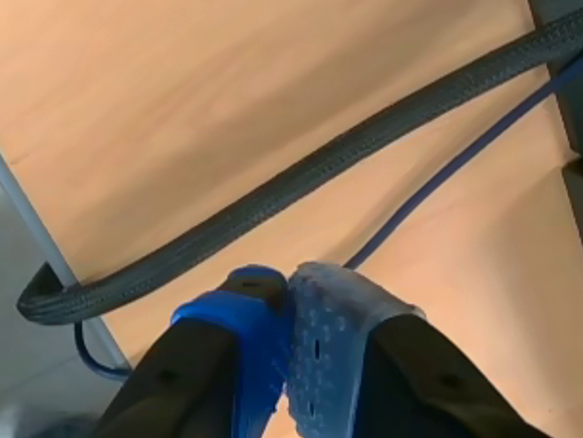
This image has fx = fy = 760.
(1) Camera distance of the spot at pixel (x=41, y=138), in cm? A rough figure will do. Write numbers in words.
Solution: Thirty-two centimetres
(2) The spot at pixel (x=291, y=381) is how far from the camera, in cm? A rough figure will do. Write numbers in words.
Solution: Thirteen centimetres
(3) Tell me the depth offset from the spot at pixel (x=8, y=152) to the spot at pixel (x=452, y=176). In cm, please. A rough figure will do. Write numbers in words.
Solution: Five centimetres
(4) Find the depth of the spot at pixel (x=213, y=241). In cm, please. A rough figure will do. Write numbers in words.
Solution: Thirty-two centimetres
